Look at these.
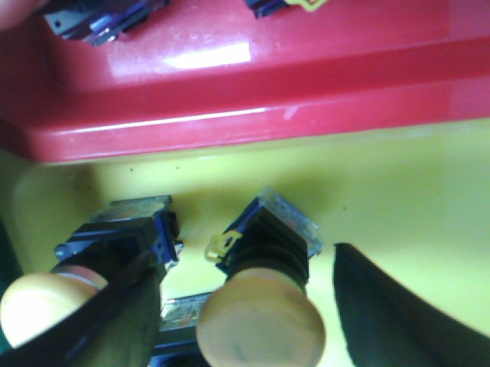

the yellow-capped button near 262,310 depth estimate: 4.1 inches
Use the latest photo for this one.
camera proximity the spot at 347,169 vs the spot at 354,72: the spot at 354,72
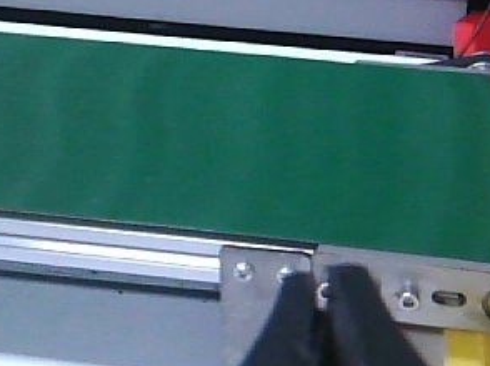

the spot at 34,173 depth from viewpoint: 13.1 inches
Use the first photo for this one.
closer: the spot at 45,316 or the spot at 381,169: the spot at 45,316
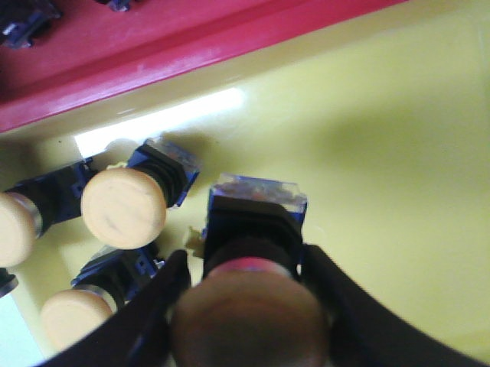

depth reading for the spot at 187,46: 7.3 inches
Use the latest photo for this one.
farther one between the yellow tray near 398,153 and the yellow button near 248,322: the yellow tray
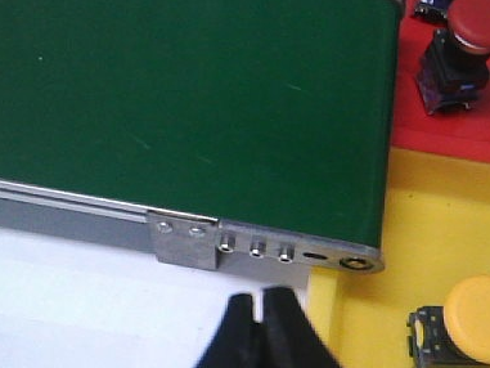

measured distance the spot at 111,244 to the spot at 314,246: 5.0 inches
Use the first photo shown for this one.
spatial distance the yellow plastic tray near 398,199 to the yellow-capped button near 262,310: 3.7 inches
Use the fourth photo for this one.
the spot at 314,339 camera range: 3.7 inches
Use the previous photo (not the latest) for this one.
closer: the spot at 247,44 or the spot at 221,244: the spot at 221,244
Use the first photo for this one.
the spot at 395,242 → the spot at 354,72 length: 3.3 inches
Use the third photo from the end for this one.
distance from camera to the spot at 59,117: 14.6 inches
